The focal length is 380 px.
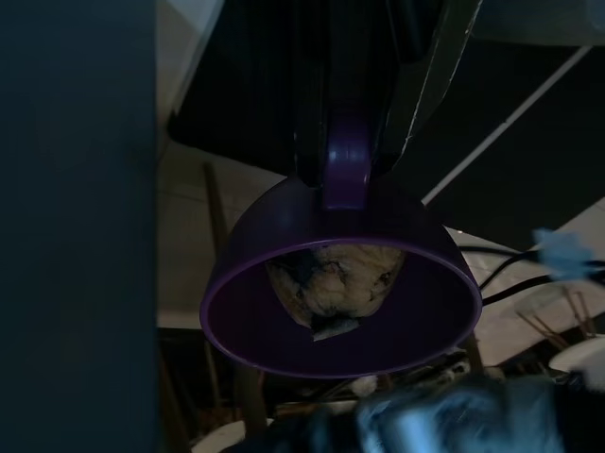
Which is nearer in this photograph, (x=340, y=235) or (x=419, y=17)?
(x=419, y=17)

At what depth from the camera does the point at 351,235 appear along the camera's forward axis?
79 mm

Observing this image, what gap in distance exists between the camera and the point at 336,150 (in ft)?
0.238

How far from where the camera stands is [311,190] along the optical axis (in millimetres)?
94

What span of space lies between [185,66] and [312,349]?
805 mm

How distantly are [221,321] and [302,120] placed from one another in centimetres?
7.8

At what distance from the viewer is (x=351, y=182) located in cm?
7.7

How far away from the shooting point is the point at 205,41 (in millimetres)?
786

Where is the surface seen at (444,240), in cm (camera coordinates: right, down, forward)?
(3.5, 0.4, 9.4)

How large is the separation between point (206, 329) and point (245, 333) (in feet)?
0.066

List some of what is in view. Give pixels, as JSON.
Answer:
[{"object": "lumpy pale food ball", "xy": [333, 279]}]

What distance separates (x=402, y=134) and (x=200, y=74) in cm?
85.3

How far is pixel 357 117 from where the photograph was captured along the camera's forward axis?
75 mm

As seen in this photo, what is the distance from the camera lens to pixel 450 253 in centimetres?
9.2

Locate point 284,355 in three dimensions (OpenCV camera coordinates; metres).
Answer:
(-0.007, 0.049, 0.140)

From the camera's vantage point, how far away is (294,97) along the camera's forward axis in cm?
6.2
